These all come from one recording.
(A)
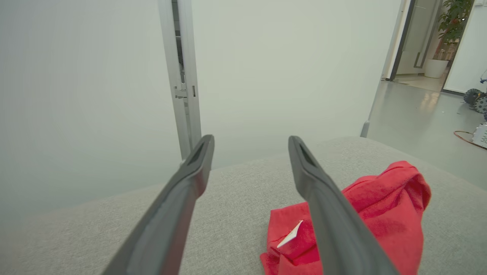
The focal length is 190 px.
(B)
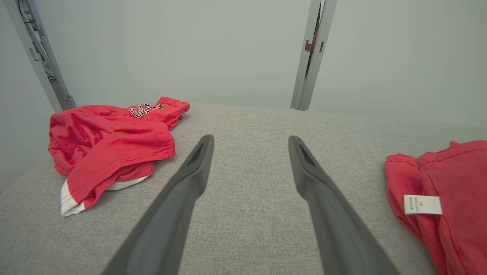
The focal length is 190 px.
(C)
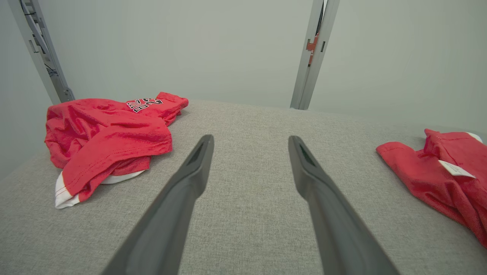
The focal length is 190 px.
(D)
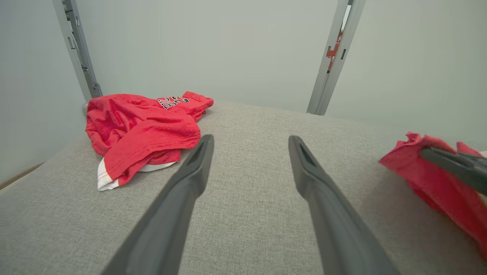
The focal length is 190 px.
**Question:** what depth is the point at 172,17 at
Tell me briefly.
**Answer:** Close to 66.2 cm.

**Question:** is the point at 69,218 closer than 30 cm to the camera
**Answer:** Yep

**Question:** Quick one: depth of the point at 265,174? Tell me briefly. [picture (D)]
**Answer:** The camera is 26.3 cm from the point at 265,174.

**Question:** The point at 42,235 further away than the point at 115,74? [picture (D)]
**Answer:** Nope

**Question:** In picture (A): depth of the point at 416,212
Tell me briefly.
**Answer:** Maybe 15.4 cm.

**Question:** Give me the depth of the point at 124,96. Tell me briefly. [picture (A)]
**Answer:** The point at 124,96 sits about 51.2 cm away.

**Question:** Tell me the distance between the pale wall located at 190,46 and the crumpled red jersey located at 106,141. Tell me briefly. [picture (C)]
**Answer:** My estimate is 54.4 cm.

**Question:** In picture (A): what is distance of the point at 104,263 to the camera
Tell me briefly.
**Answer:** That's 21.6 cm.

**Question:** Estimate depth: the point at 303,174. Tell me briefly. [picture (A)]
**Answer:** The camera is 7.9 cm from the point at 303,174.

